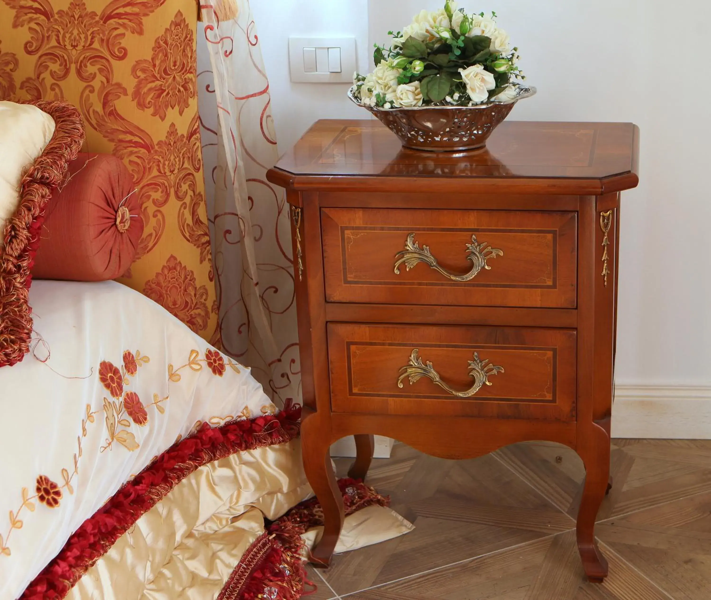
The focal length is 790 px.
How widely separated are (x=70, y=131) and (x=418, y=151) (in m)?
0.54

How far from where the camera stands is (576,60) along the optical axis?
1594mm

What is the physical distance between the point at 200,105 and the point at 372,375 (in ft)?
2.38

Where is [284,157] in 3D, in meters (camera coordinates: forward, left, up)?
(1.30, 0.12, 0.24)

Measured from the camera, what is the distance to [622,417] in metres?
1.83

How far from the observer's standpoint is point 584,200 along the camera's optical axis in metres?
1.13

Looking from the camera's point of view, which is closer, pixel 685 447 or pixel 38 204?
pixel 38 204

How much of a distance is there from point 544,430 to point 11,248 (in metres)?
0.85

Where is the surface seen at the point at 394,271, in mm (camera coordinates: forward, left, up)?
(1224, -60, 44)

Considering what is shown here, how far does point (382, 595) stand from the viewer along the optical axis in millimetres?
1410

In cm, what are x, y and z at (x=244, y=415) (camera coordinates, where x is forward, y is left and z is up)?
(147, 21, -22)

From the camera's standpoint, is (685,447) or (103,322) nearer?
(103,322)

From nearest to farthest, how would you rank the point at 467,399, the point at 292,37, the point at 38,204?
the point at 38,204 < the point at 467,399 < the point at 292,37

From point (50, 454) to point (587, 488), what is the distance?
0.86 metres

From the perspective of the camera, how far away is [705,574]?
1.41 meters

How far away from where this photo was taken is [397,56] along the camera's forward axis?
1.22 meters

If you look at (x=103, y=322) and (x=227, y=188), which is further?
(x=227, y=188)

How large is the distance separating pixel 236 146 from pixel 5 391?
0.68m

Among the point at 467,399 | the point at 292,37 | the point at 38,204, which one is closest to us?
the point at 38,204

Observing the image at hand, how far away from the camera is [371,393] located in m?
1.32

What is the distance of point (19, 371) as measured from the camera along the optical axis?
1.06m

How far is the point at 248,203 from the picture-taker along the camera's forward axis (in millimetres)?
1579

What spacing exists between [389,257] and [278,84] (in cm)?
60
